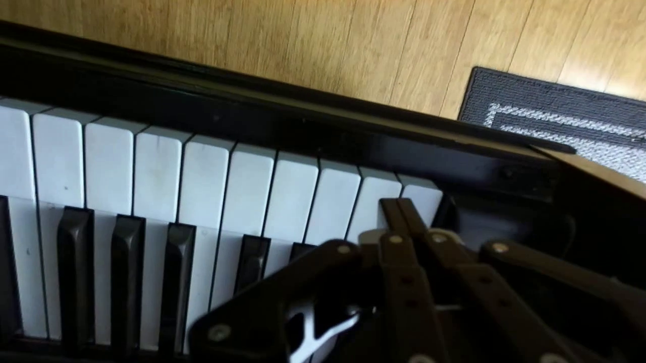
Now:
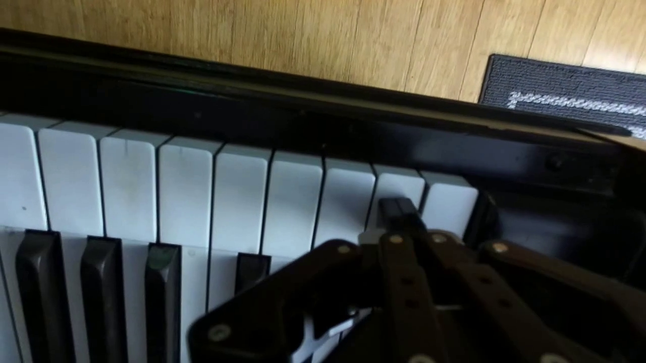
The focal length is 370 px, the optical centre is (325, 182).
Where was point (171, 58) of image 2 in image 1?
[189, 65]
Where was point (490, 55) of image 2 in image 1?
[473, 67]
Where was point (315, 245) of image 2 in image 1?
[308, 231]
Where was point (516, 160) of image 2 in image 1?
[476, 169]
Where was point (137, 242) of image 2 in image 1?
[158, 221]
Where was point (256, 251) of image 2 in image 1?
[259, 234]
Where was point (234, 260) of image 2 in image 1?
[239, 241]
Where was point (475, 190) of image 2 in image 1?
[441, 192]
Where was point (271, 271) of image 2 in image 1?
[271, 252]
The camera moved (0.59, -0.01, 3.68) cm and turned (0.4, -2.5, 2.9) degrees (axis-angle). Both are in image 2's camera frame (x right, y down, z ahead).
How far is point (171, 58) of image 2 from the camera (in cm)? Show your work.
Match in image 1: (189, 65)
Lens distortion: small
With the camera's turn undone = (189, 65) rotated by (-0.4, 2.5, -2.9) degrees = (202, 76)
Disparity in x = 202 - 171 = 31 px
Pixels from centre = 202 - 325 = -123 px
Depth = (focal length × move right - pixels from centre × move ahead) / disparity = (370 × 0.59 - (-123) × 3.68) / 31 = (218.3 - (-452.64)) / 31 = 670.94 / 31 = 21.6 cm
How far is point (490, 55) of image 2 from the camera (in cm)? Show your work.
Match in image 1: (473, 67)
Lens distortion: small
With the camera's turn undone = (473, 67) rotated by (-0.4, 2.5, -2.9) degrees = (486, 60)
Disparity in y = 60 - 55 = 5 px, too small to triangulate
Depth by eye ≈ 88.6 cm
